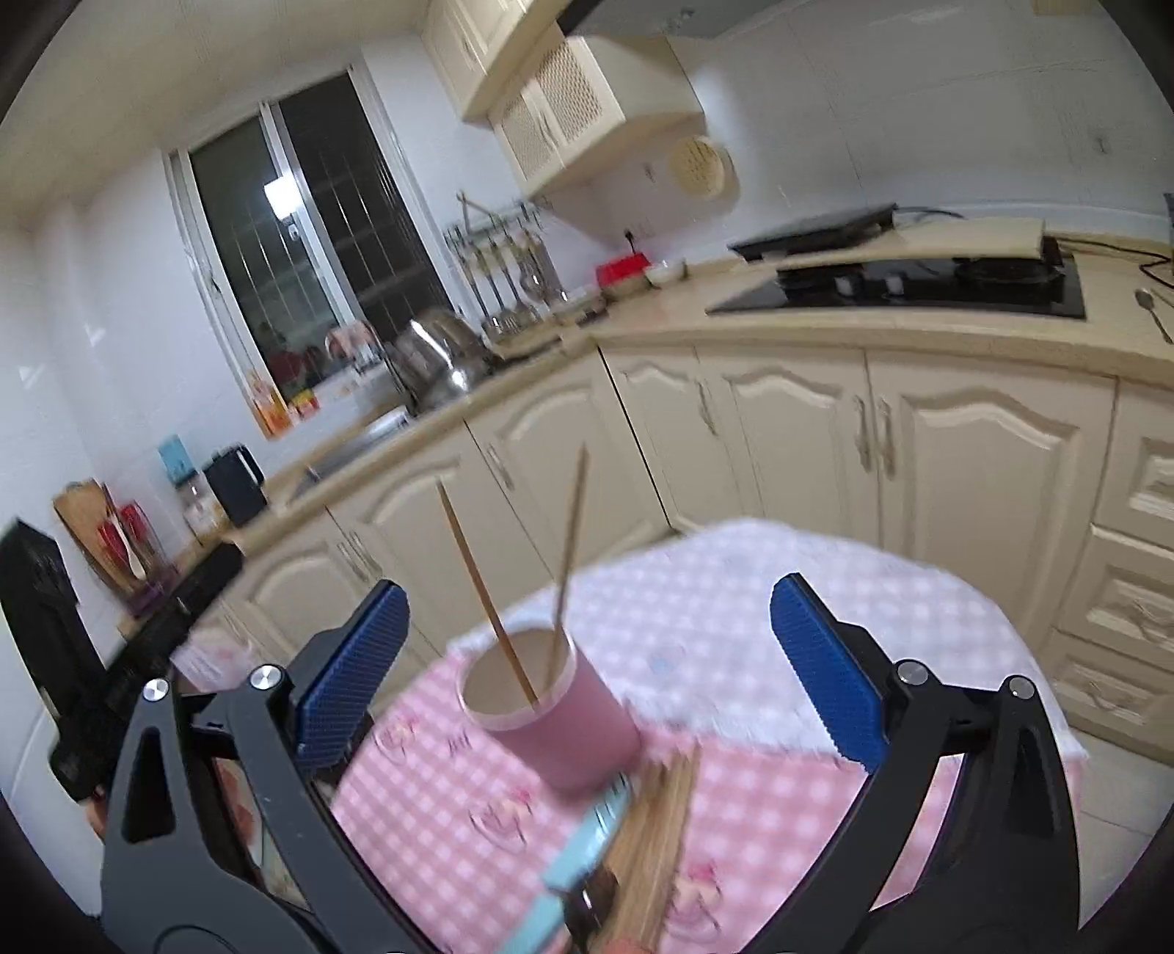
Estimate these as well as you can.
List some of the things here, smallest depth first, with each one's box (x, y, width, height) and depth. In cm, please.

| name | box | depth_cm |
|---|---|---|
| pink cup | [460, 627, 181, 167] | 23.4 |
| black electric kettle | [203, 445, 65, 83] | 106.4 |
| silver metal pot | [387, 308, 104, 102] | 132.5 |
| white bowl | [644, 258, 43, 30] | 161.2 |
| red container | [596, 252, 56, 36] | 170.2 |
| hanging kitchen utensil | [524, 228, 41, 77] | 172.9 |

